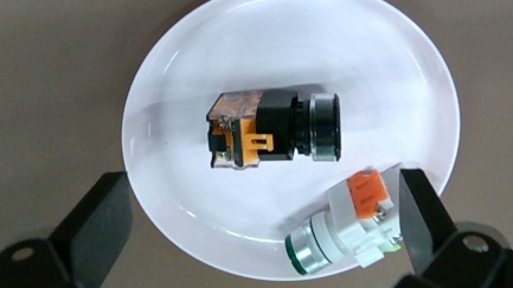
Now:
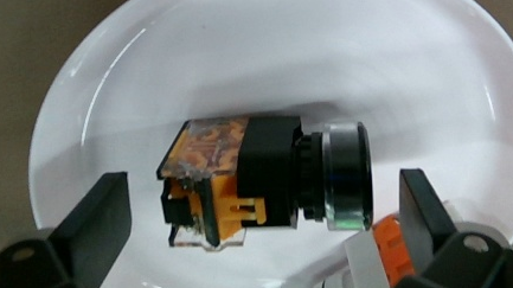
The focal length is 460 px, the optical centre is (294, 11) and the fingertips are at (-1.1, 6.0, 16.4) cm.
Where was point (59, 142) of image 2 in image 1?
[141, 103]
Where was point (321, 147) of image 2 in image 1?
[309, 108]
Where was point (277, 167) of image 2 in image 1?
[281, 116]
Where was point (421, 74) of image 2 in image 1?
[378, 66]
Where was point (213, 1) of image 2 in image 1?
[244, 13]
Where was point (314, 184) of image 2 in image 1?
[304, 128]
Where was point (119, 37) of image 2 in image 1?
[181, 36]
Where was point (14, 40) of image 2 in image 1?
[115, 36]
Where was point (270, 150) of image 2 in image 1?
[277, 106]
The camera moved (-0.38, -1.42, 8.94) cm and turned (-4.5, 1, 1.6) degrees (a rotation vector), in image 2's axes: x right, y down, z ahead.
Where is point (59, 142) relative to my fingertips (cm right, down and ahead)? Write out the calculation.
Same point in image 1: (141, 103)
Lens distortion: small
Without the rotation = (141, 103) rotated by (4.5, -1, -1.6) degrees = (136, 71)
Shift in x = 136 − 59 = 77 px
Pixels from centre = 136 − 294 = -158 px
Depth = (focal length × move right − pixels from centre × move ahead) / shift = (460 × (-0.38) − (-158) × 8.94) / 77 = (-174.8 − (-1412.52)) / 77 = 1237.72 / 77 = 16.1 cm
Right of the camera = (x − centre x) × depth / focal length = (59 − 294) × 16.1 / 460 = -8.2 cm
Down from the camera = (y − centre y) × depth / focal length = (142 − 11) × 16.1 / 460 = 4.6 cm
From the fingertips = (right, down, depth) − fingertips = (-8.2, 4.6, 16.1) − (-1.1, 6.0, 16.4) = (-7.1, -1.4, -0.3) cm
Between the fingers? no
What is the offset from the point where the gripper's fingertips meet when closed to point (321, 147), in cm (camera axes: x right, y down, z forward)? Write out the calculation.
Same point in image 1: (309, 108)
Lens distortion: small
Without the rotation = (309, 108) rotated by (4.5, -1, -1.6) degrees = (303, 70)
Shift in y = 70 − 147 = -77 px
Pixels from centre = 70 − 11 = 59 px
Depth = (focal length × move down − pixels from centre × move ahead) / shift = (460 × (-1.42) − 59 × 8.94) / (-77) = (-653.2 − 527.46) / (-77) = -1180.66 / (-77) = 15.3 cm
Right of the camera = (x − centre x) × depth / focal length = (321 − 294) × 15.3 / 460 = 0.9 cm
Down from the camera = (y − centre y) × depth / focal length = (147 − 11) × 15.3 / 460 = 4.5 cm
From the fingertips = (right, down, depth) − fingertips = (0.9, 4.5, 15.3) − (-1.1, 6.0, 16.4) = (2.0, -1.5, -1.1) cm
Between the fingers? maybe
